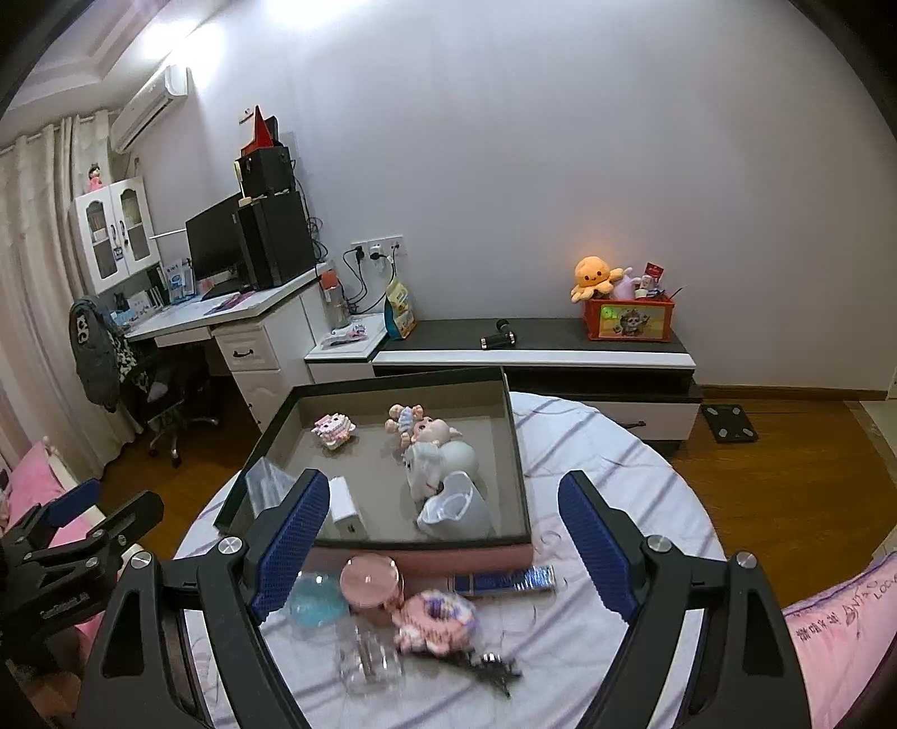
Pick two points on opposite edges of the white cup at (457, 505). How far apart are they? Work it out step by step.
Real span ~ 5.3 cm
Endpoints: (422, 509), (487, 503)
Span in the image = sqrt((487 - 422)**2 + (509 - 503)**2) = 65 px
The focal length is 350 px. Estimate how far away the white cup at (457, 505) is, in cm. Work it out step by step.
Depth = focal length * real span / span in the image = 350 * 5.3 / 65 = 28.5 cm
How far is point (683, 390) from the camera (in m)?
1.007
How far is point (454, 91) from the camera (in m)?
0.948
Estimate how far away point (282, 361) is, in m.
1.199
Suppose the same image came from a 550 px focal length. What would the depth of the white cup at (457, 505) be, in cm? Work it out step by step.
Depth = focal length * real span / span in the image = 550 * 5.3 / 65 = 44.8 cm
